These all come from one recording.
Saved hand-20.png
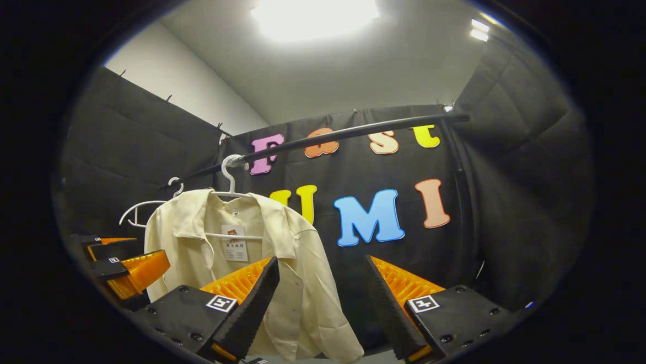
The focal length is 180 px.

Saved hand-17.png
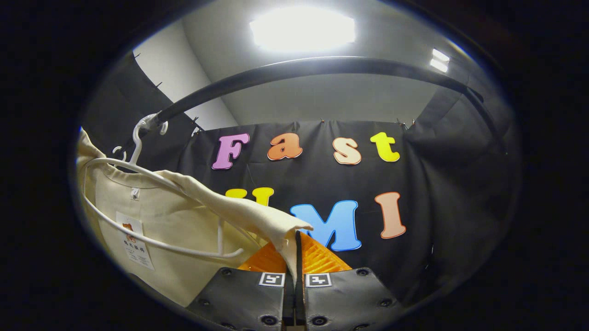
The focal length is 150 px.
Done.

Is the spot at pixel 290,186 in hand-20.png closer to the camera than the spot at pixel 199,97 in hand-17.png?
No.
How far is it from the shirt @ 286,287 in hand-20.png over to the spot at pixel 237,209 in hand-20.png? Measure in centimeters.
21.6 cm.
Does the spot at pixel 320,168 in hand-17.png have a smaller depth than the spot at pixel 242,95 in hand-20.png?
Yes.
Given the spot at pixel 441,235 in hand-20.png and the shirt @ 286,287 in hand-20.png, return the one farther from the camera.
The spot at pixel 441,235 in hand-20.png.
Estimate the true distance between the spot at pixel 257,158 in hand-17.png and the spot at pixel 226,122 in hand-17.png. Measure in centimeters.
192.4 cm.
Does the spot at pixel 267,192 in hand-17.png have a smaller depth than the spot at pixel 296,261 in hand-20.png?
No.
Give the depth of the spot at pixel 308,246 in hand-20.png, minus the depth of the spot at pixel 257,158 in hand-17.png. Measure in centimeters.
-57.6 cm.
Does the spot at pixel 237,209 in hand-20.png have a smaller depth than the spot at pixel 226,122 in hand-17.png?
Yes.
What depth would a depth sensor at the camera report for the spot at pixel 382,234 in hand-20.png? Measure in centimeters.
81.2 cm.
